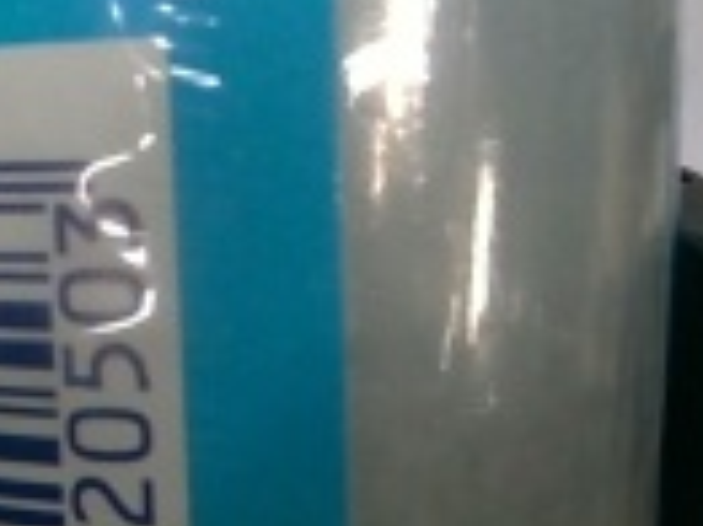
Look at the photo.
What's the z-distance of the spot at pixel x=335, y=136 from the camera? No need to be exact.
0.07 meters
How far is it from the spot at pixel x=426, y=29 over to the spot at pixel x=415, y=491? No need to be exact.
0.03 meters
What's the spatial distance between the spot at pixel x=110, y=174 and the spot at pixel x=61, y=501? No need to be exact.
0.02 meters
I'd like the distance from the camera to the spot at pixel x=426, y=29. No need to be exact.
0.07 meters
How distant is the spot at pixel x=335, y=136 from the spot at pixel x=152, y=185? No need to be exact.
0.01 meters
